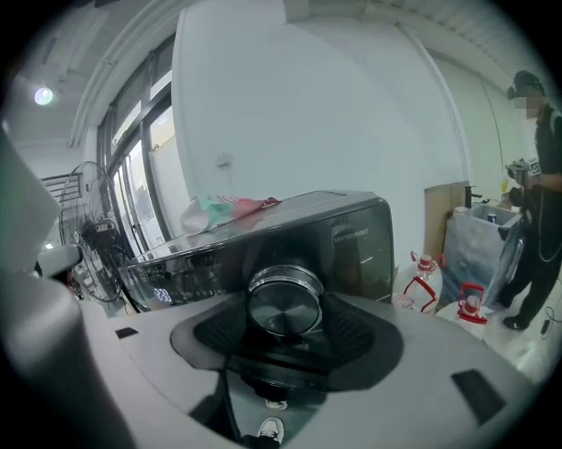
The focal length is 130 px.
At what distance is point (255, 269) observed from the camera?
97 millimetres

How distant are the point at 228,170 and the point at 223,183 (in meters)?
0.100

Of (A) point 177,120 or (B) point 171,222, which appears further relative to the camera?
(B) point 171,222

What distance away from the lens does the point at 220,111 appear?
79.9 cm

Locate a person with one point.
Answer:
(540, 192)

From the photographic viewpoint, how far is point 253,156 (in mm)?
855

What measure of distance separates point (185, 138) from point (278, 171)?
86.2 centimetres

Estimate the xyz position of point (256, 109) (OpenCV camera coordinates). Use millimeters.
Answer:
(-170, -799, 767)

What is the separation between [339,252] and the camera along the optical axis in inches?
3.63

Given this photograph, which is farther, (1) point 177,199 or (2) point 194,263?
(1) point 177,199

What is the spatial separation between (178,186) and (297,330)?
1.911 metres

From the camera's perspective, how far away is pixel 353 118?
69.7 cm

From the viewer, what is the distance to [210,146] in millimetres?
877

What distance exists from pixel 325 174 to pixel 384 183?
418 millimetres

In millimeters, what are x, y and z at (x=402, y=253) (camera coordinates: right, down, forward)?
(943, 224, 831)

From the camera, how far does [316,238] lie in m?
0.092

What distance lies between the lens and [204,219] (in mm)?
255

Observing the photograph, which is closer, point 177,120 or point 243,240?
point 243,240
